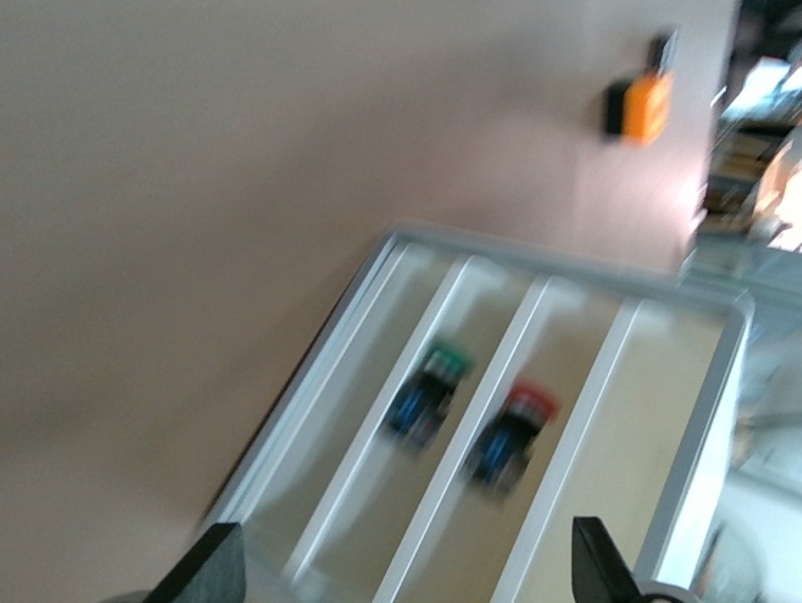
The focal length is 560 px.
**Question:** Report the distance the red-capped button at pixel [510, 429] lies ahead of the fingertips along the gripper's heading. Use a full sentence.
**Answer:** The gripper's remaining advance to be level with the red-capped button at pixel [510, 429] is 220 mm.

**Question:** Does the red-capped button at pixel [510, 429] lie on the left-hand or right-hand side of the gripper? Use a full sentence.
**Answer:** From the hand's current position, the red-capped button at pixel [510, 429] is to the right.

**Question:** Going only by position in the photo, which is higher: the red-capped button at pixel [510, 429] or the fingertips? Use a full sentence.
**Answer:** In the photo, the red-capped button at pixel [510, 429] appears higher than the fingertips.

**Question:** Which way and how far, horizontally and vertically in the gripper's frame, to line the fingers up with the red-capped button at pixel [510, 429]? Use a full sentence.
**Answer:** The sideways and vertical offset from the gripper's axis to the red-capped button at pixel [510, 429] is 55 mm to the right and 32 mm down.

